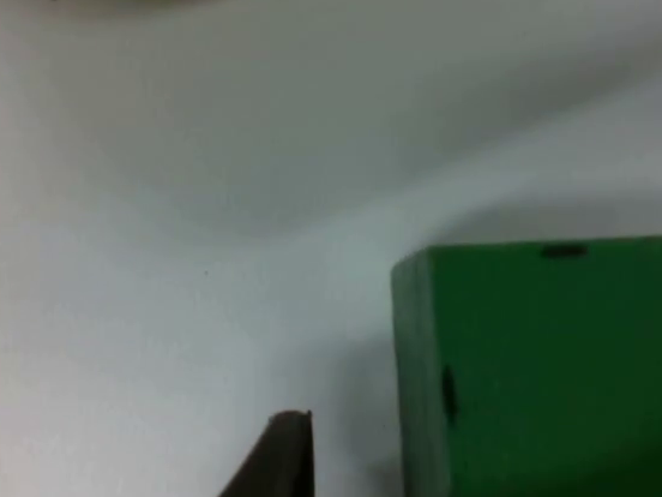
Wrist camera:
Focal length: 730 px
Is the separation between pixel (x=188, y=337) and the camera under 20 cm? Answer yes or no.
yes
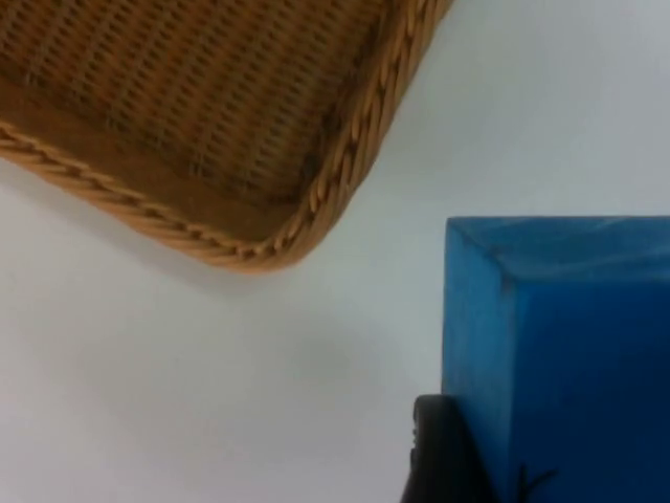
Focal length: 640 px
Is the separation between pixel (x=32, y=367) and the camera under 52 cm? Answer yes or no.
yes
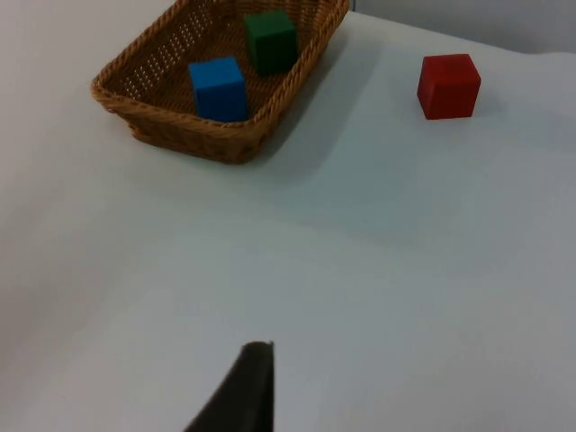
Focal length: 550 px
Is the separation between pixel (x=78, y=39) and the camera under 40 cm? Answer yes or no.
no
